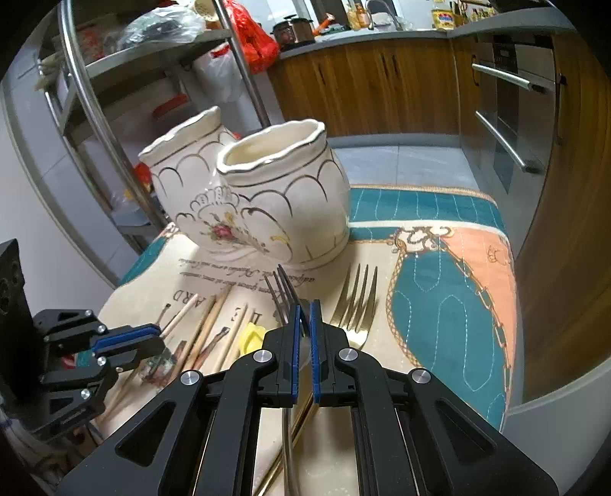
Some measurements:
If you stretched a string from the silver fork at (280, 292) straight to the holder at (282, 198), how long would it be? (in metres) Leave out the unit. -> 0.07
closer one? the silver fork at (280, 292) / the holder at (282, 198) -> holder
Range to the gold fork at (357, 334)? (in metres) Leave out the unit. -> 0.14
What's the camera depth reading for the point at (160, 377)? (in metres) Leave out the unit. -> 0.15
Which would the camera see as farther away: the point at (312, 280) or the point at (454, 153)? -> point at (454, 153)
